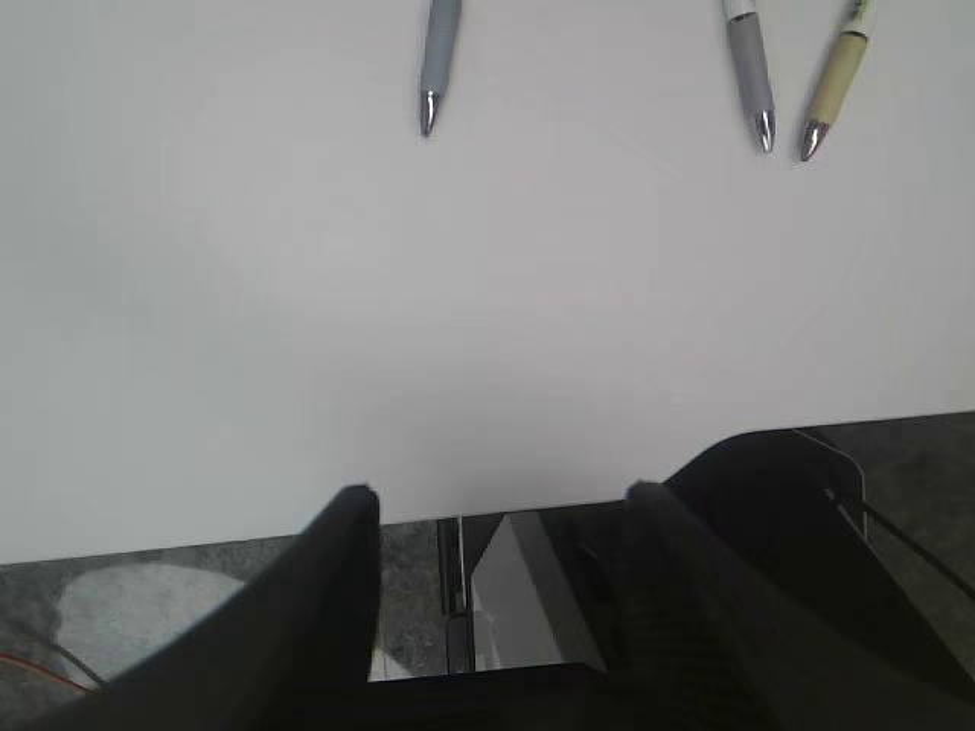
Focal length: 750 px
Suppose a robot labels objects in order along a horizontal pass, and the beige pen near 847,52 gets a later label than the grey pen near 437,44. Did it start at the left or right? left
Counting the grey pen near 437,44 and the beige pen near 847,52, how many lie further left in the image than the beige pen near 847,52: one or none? one
